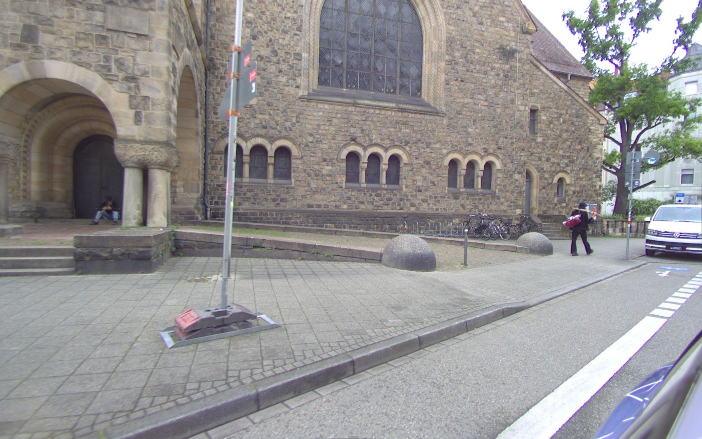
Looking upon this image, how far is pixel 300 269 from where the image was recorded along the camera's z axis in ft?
24.2

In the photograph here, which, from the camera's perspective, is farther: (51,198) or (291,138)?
(291,138)

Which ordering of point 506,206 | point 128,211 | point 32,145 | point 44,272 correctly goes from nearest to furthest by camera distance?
point 44,272 < point 128,211 < point 32,145 < point 506,206

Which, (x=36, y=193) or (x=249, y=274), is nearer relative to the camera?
(x=249, y=274)

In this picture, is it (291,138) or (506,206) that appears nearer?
(291,138)

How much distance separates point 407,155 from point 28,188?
47.7 ft

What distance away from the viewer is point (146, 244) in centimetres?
644

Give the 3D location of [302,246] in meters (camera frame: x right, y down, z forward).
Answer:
(-1.03, 0.71, 8.66)

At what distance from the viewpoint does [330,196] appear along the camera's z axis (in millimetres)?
16336

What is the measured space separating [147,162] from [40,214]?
703cm

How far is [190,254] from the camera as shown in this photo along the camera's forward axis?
27.3 ft

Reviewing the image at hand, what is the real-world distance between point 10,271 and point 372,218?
12789 mm

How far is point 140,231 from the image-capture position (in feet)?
24.6

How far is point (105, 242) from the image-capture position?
20.5 ft

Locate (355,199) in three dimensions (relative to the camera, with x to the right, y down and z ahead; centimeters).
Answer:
(43, -72, 1670)

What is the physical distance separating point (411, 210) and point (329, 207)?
402cm

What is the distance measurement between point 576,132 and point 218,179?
2009cm

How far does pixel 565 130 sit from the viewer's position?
69.2 feet

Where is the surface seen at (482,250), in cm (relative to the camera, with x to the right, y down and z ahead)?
(479, 117, 1276)

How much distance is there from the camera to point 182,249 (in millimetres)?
8230

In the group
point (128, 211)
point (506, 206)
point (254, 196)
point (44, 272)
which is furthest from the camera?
point (506, 206)

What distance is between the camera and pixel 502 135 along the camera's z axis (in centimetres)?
1874

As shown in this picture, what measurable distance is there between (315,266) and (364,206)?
30.2ft
